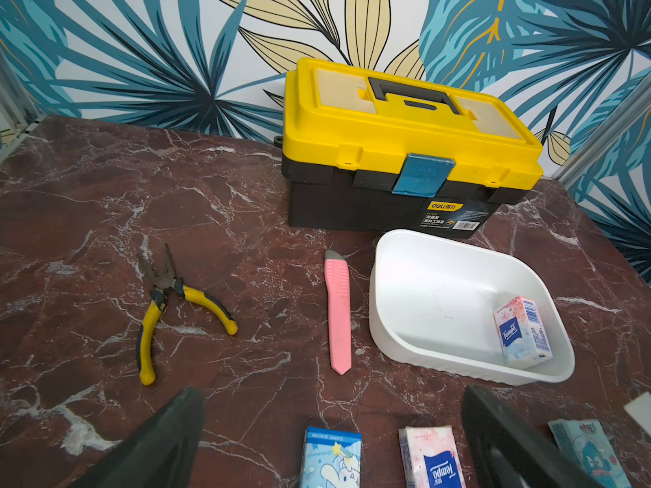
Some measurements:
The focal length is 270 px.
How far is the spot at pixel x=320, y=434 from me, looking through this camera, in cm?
25.6 centimeters
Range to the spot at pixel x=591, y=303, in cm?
46.3 centimeters
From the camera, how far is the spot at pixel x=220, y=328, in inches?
12.6 inches
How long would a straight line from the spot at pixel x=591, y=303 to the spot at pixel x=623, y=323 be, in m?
0.054 meters
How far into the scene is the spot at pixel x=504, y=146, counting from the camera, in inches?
13.5 inches
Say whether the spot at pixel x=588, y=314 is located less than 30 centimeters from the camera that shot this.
No
